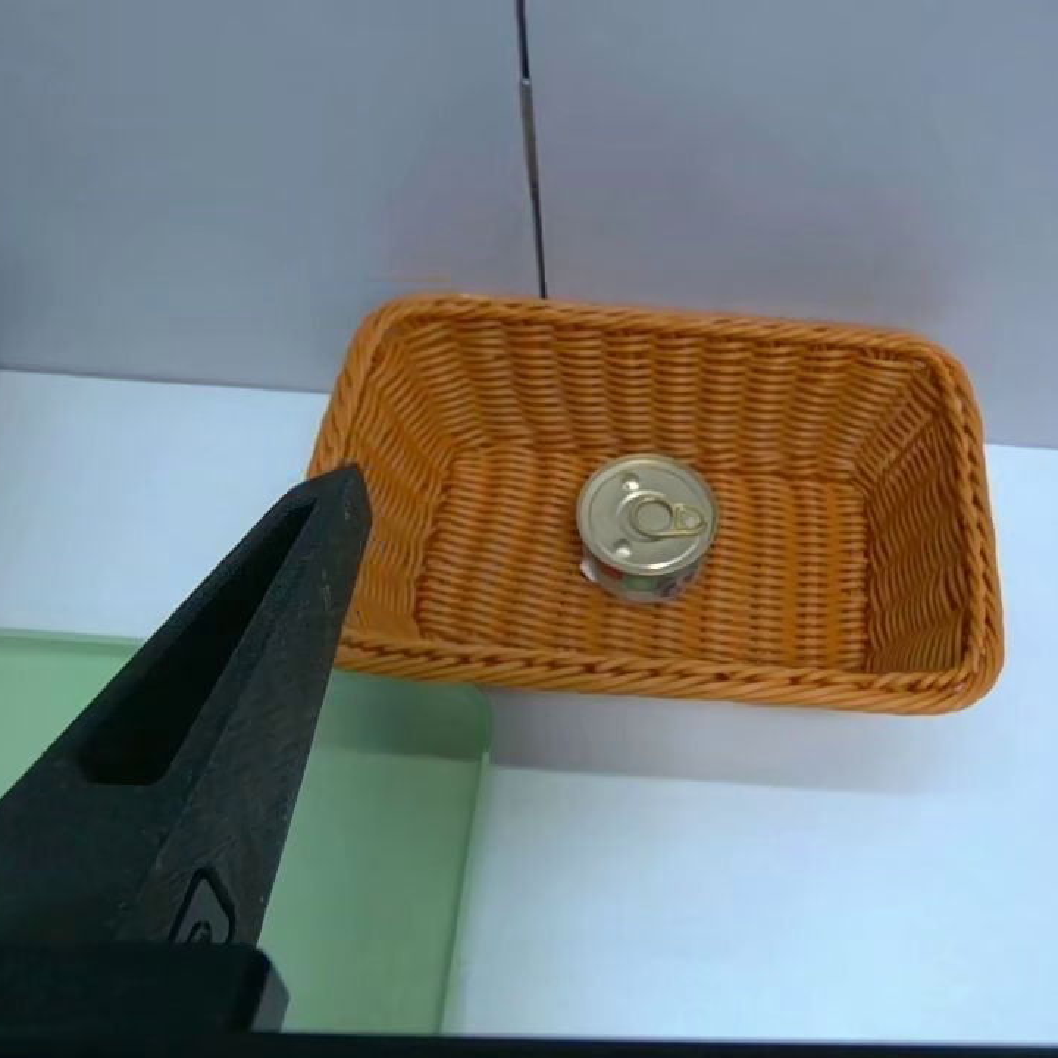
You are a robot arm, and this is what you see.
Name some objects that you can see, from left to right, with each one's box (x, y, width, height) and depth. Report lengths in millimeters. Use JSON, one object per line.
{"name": "brown wicker basket", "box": [312, 295, 690, 418], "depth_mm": 484}
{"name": "small tin can", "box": [576, 454, 143, 148], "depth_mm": 454}

